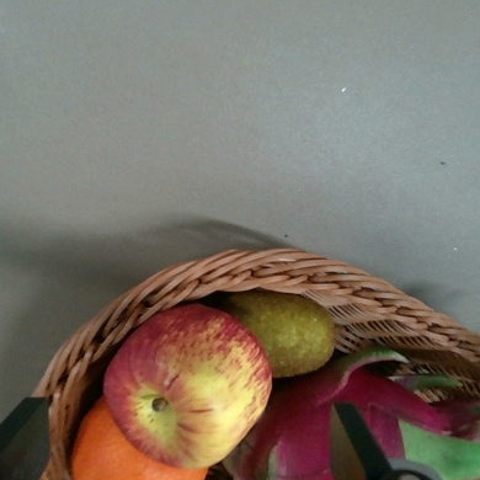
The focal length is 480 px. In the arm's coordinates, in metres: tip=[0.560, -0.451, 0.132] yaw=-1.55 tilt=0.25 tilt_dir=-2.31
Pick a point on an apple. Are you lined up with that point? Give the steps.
Apple: at (187, 378)
Where the gripper would land: (182, 388)
Gap right in the picture ≈ 0.002 m
Gap up in the picture ≈ 0.003 m
Picture right, in the arm's axes = (cos(yaw), sin(yaw)) = (cos(-1.55), sin(-1.55)) = (0.021, -1.000)
Picture up, in the arm's axes = (-sin(yaw), cos(yaw)) = (1.000, 0.021)
Move = gap right × picture right + gap up × picture up = 0.002 × (0.021, -1.000) + 0.003 × (1.000, 0.021) = (0.003, -0.002) m
Goal = tip + move = (0.560, -0.451) + (0.003, -0.002) = (0.563, -0.453) m
Length of the move = √(0.003² + (-0.002)²) = 0.004 m
Lined up (within 0.02 m)? 0.004 < 0.02, so yes
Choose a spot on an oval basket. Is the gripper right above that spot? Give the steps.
Oval basket: at (371, 312)
Where the gripper would land: (182, 388)
Gap right in the picture ≈ 0.112 m
Gap up in the picture ≈ -0.001 m
Picture right, in the arm's axes = (cos(yaw), sin(yaw)) = (cos(-1.55), sin(-1.55)) = (0.021, -1.000)
Picture up, in the arm's axes = (-sin(yaw), cos(yaw)) = (1.000, 0.021)
Move = gap right × picture right + gap up × picture up = 0.112 × (0.021, -1.000) + (-0.001) × (1.000, 0.021) = (0.001, -0.112) m
Goal = tip + move = (0.560, -0.451) + (0.001, -0.112) = (0.561, -0.563) m
Length of the move = √(0.001² + (-0.112)²) = 0.112 m
Lined up (within 0.02 m)? 0.112 ≥ 0.02, so no
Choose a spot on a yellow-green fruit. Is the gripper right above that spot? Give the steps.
Yellow-green fruit: at (294, 329)
Where the gripper would land: (182, 388)
Gap right in the picture ≈ 0.063 m
Gap up in the picture ≈ -0.001 m
Picture right, in the arm's axes = (cos(yaw), sin(yaw)) = (cos(-1.55), sin(-1.55)) = (0.021, -1.000)
Picture up, in the arm's axes = (-sin(yaw), cos(yaw)) = (1.000, 0.021)
Move = gap right × picture right + gap up × picture up = 0.063 × (0.021, -1.000) + (-0.001) × (1.000, 0.021) = (0.000, -0.063) m
Goal = tip + move = (0.560, -0.451) + (0.000, -0.063) = (0.560, -0.514) m
Length of the move = √(0.000² + (-0.063)²) = 0.063 m
Lined up (within 0.02 m)? 0.063 ≥ 0.02, so no
